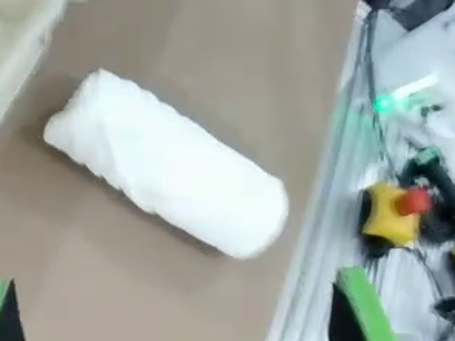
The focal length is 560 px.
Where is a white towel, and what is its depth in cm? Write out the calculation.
Position in the image: (184, 176)
Edge pixels: (71, 100), (275, 238)
Size in the image = √((275 − 71)² + (238 − 100)²) = 246 px
True size ≈ 20.5 cm
Depth = focal length × true size / size in the image = 560 × 20.5 / 246 = 46.7 cm
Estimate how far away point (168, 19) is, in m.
0.578
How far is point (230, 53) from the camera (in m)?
0.601
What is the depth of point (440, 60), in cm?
83.9
